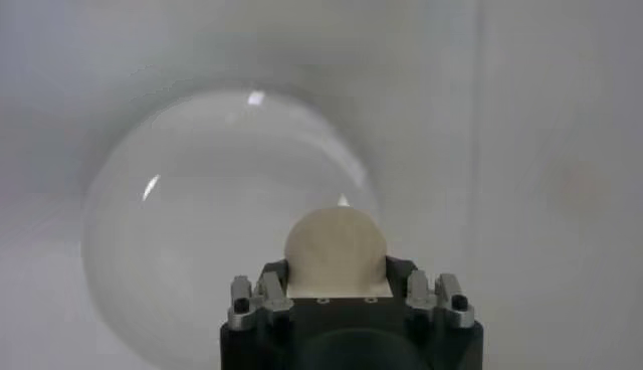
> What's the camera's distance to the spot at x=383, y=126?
The camera is 16.8in from the spot at x=383, y=126.
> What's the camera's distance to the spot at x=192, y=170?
The camera is 13.9in from the spot at x=192, y=170.
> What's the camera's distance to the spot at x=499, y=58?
The camera is 18.6in from the spot at x=499, y=58.
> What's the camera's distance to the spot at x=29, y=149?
The camera is 12.3in from the spot at x=29, y=149.
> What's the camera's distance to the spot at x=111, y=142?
The camera is 13.1in from the spot at x=111, y=142.
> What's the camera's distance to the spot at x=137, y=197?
The camera is 13.1in from the spot at x=137, y=197.
